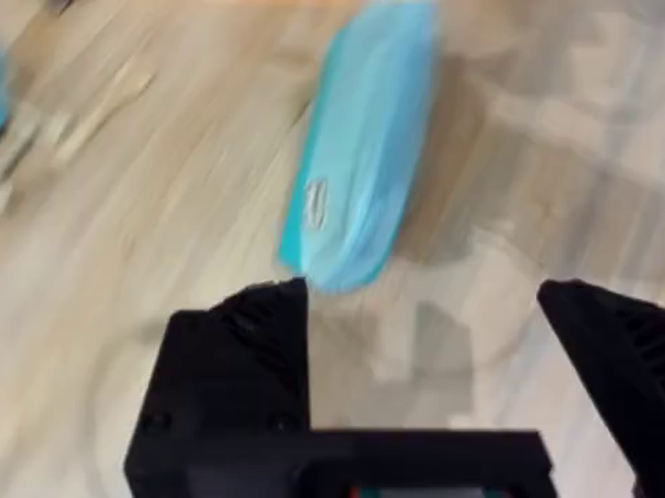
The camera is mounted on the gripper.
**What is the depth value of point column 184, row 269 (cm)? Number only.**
36.9

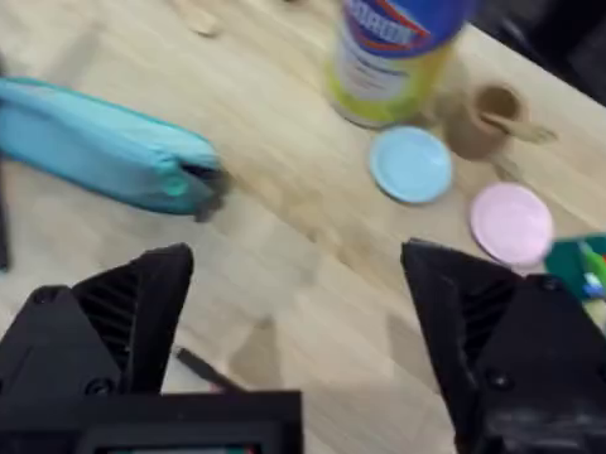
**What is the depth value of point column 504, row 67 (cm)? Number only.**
51.1

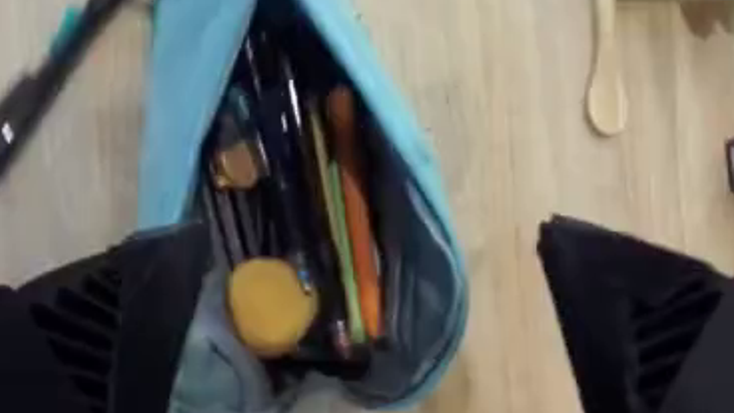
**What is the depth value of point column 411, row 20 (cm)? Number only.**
37.4

